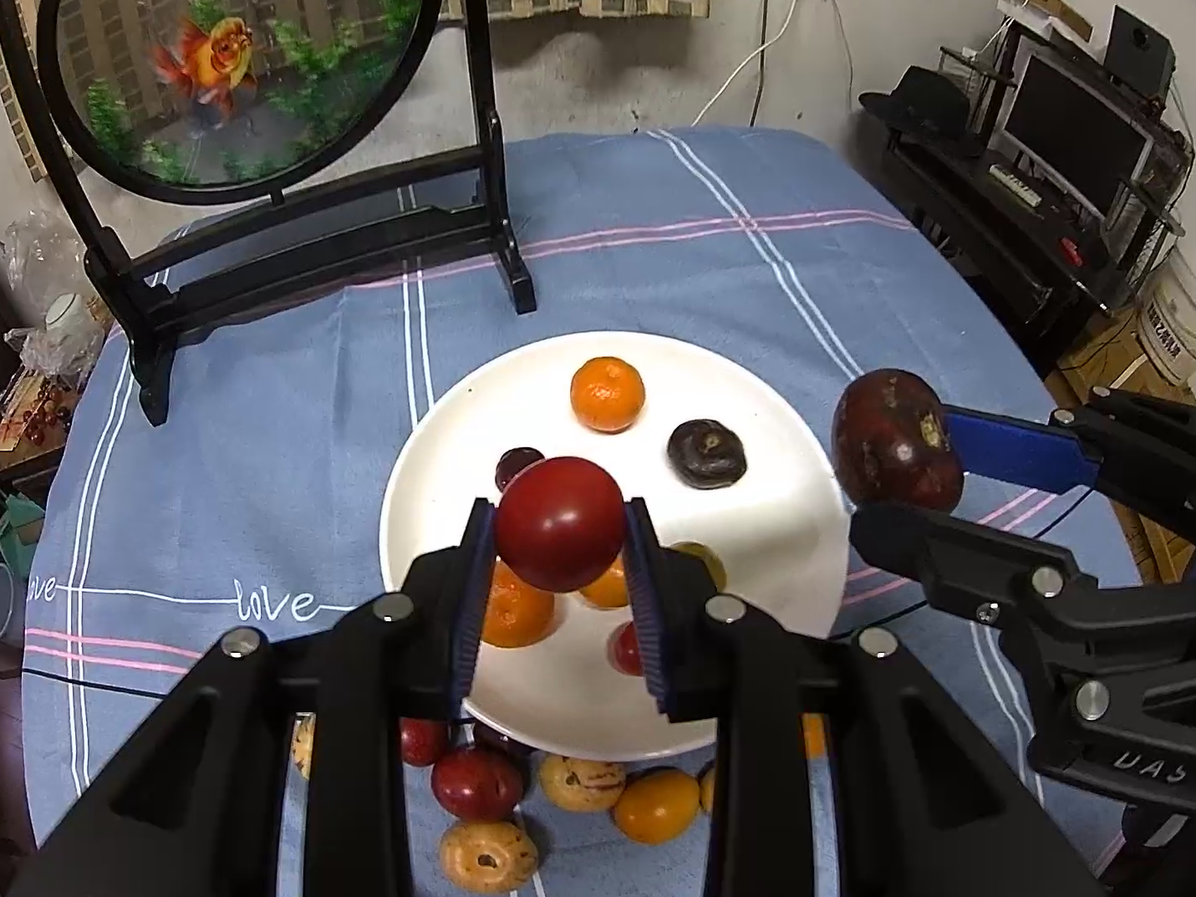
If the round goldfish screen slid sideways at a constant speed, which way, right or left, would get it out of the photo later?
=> right
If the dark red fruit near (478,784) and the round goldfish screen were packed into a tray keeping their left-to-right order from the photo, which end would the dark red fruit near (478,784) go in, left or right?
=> right
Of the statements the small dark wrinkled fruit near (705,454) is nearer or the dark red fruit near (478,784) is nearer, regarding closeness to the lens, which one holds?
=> the dark red fruit is nearer
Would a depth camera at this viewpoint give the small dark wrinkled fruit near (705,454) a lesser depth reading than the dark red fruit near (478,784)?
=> no
